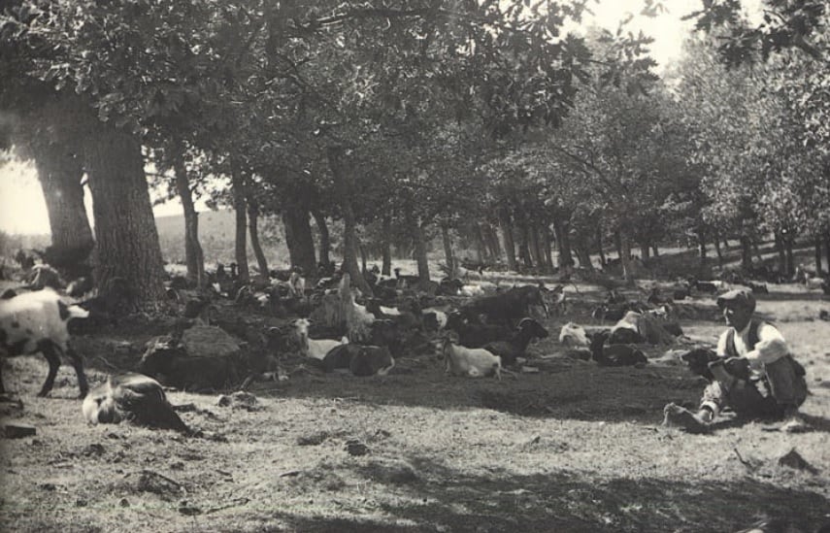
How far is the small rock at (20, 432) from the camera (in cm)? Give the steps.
Opposite edges: (0, 430), (36, 432)
True size ≈ 29.5 cm
Size in the image = √((36 − 0)² + (432 − 430)²) = 36 px
Focal length ≈ 790 px
Depth = focal length × true size / size in the image = 790 × 29.5 / 36 = 647.4 cm
